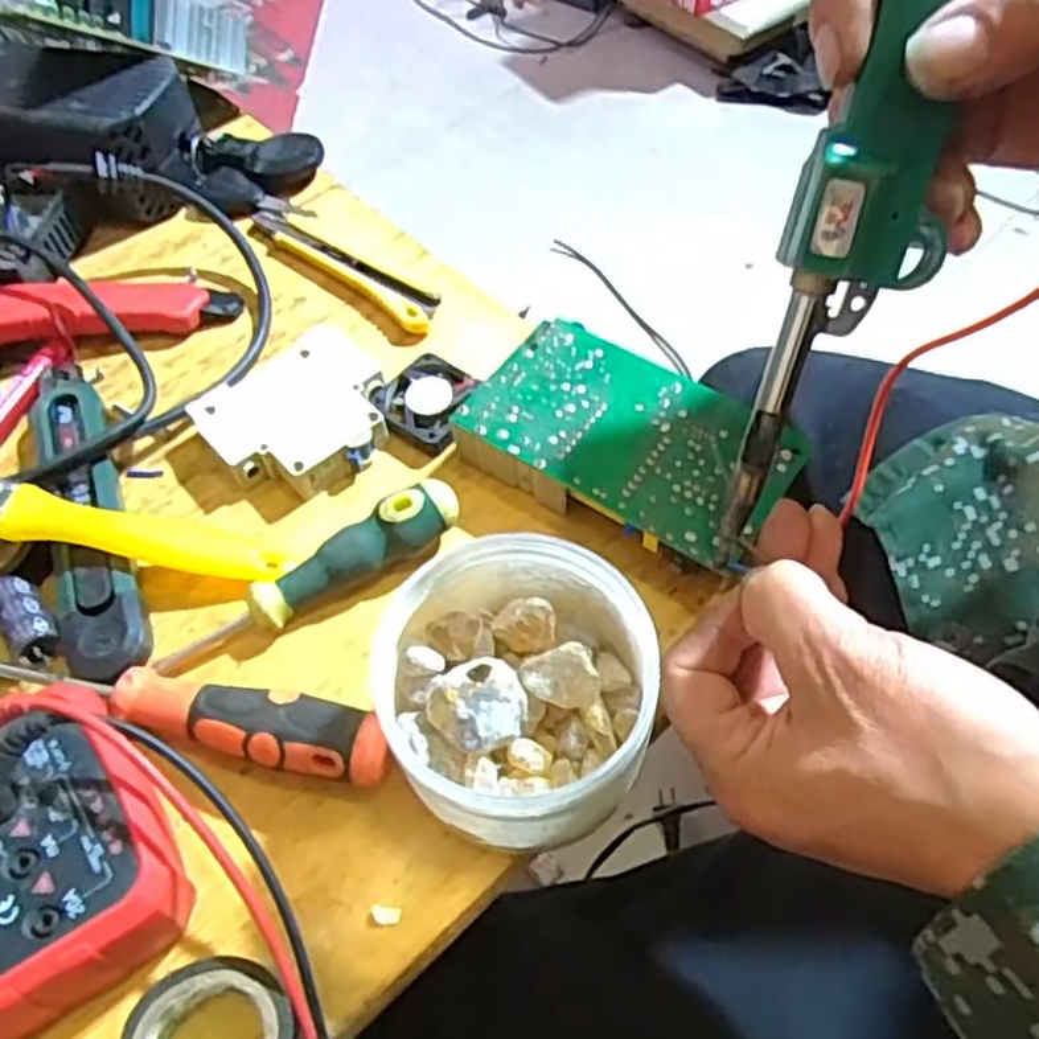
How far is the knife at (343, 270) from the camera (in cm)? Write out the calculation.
Edges: (256, 228), (432, 318)
Real size parallel to the image plane ≈ 9.8 cm
Apparent size = √((432 - 256)² + (318 - 228)²) = 198 px
Focal length ≈ 860 px
Distance from the camera = focal length · real size / apparent size = 860 · 9.8 / 198 = 42.6 cm
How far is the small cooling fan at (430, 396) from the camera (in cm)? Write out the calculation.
Edges: (371, 391), (452, 438)
Real size parallel to the image plane ≈ 4.1 cm
Apparent size = √((452 - 371)² + (438 - 391)²) = 94 px
Distance from the camera = focal length · real size / apparent size = 860 · 4.1 / 94 = 37.5 cm
